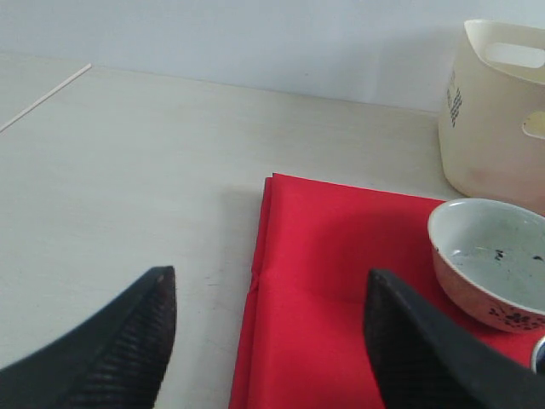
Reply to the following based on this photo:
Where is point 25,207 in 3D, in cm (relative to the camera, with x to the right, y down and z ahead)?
(-23.0, 2.0, 39.6)

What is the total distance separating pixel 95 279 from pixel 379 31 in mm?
491

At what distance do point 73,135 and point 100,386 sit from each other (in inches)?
19.48

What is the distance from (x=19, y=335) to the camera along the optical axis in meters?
0.290

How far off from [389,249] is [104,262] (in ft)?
0.797

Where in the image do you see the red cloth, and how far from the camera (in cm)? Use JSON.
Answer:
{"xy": [331, 273], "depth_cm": 34.4}

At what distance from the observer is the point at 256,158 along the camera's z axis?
0.504 meters

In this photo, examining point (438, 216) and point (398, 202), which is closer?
point (438, 216)

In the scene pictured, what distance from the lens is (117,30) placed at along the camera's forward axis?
25.63 inches

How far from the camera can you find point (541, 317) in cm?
26.8

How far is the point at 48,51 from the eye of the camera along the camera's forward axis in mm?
688

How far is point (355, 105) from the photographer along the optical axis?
65.6cm

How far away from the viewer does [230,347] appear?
11.66 inches

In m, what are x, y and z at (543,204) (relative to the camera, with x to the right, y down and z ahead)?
(0.281, 0.019, 0.436)

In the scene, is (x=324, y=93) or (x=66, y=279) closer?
(x=66, y=279)

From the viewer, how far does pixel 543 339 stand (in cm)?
24.3

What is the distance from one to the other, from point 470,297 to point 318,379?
12.1 cm

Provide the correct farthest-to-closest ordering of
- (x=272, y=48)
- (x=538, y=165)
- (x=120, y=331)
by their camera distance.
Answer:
1. (x=272, y=48)
2. (x=538, y=165)
3. (x=120, y=331)
